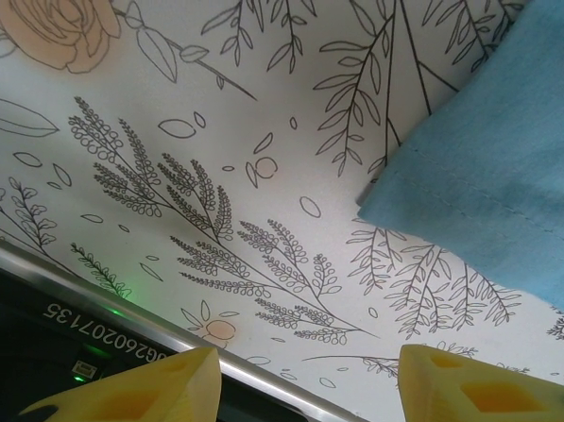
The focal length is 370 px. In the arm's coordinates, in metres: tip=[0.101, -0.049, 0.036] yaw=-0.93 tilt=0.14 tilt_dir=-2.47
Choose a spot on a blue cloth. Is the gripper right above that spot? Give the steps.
Blue cloth: at (495, 179)
Spot straight below the gripper: (308, 282)
Offset right in the picture ≈ 0.050 m
Offset up in the picture ≈ 0.037 m
Picture right, in the arm's axes = (cos(yaw), sin(yaw)) = (cos(-0.93), sin(-0.93)) = (0.598, -0.802)
Picture up, in the arm's axes = (-sin(yaw), cos(yaw)) = (0.802, 0.598)
Move = offset right × picture right + offset up × picture up = 0.050 × (0.598, -0.802) + 0.037 × (0.802, 0.598) = (0.060, -0.018) m
Target = tip + move = (0.101, -0.049) + (0.060, -0.018) = (0.161, -0.067) m
Distance to move = √(0.060² + (-0.018)²) = 0.063 m
Lined up (within 0.02 m)? 0.063 ≥ 0.02, so no
